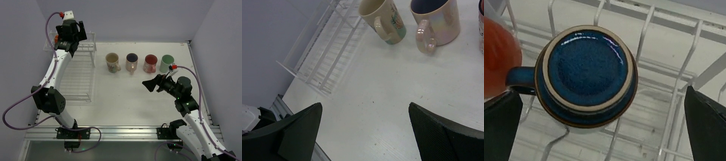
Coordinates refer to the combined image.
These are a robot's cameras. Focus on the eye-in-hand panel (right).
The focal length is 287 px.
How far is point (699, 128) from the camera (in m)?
0.120
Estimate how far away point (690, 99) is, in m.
0.139
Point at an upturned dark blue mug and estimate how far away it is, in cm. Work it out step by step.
Position in the image: (587, 76)
Endpoints: (544, 108), (626, 47)
Span in the image = √((626 - 544)² + (108 - 47)²) = 102 px
Actual span ≈ 5.9 cm
Depth = focal length × actual span / span in the image = 287 × 5.9 / 102 = 16.6 cm
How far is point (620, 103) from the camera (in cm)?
16.1
